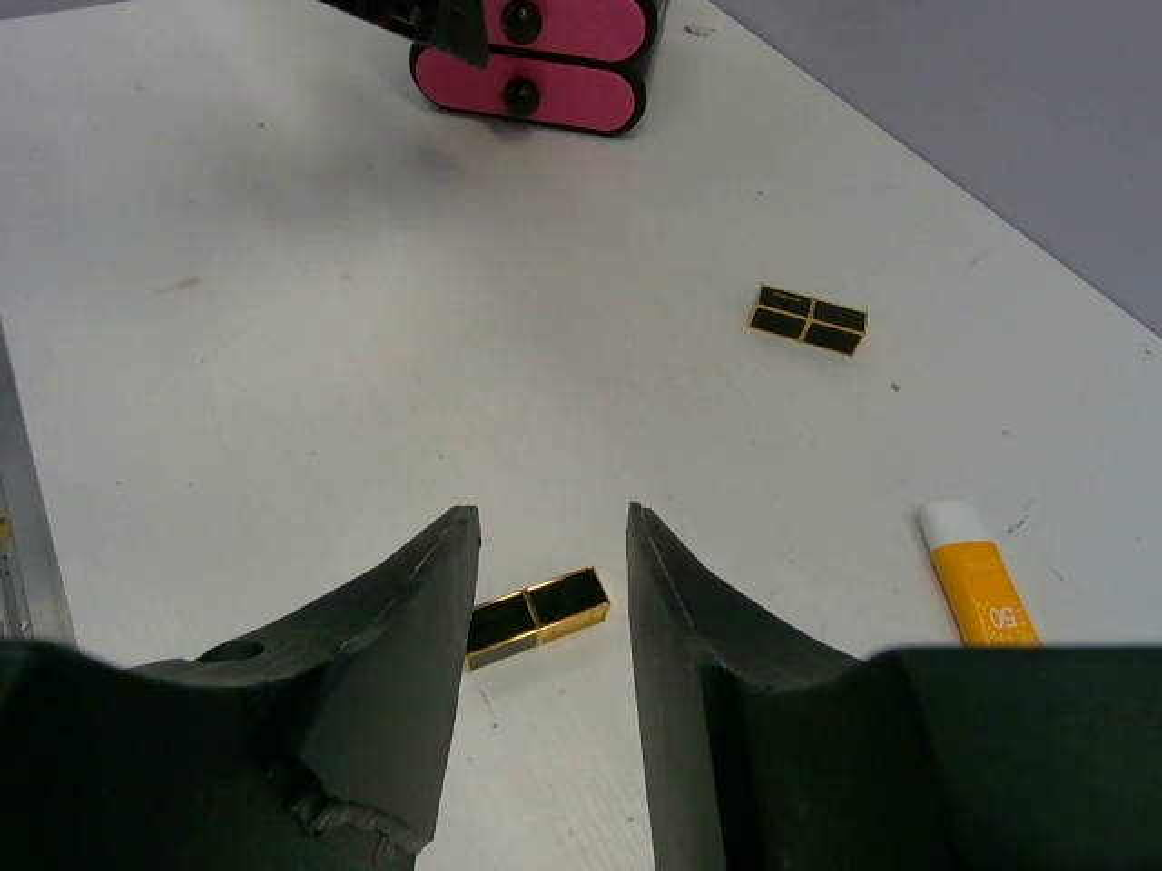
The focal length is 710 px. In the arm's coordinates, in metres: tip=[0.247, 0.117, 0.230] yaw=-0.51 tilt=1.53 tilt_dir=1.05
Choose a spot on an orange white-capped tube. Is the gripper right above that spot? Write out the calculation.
Orange white-capped tube: at (990, 616)
Where the gripper would land: (519, 764)
Error right in the picture ~ 0.236 m
Error up in the picture ~ 0.070 m
Picture right, in the arm's axes = (cos(yaw), sin(yaw)) = (cos(-0.51), sin(-0.51)) = (0.873, -0.488)
Picture up, in the arm's axes = (-sin(yaw), cos(yaw)) = (0.488, 0.873)
Move = error right * picture right + error up * picture up = 0.236 * (0.873, -0.488) + 0.070 * (0.488, 0.873) = (0.240, -0.054) m
New position = tip + move = (0.247, 0.117) + (0.240, -0.054) = (0.487, 0.063) m
Distance to move = sqrt(0.240**2 + (-0.054)**2) = 0.246 m
Lined up (within 0.02 m)? 0.246 >= 0.02, so no
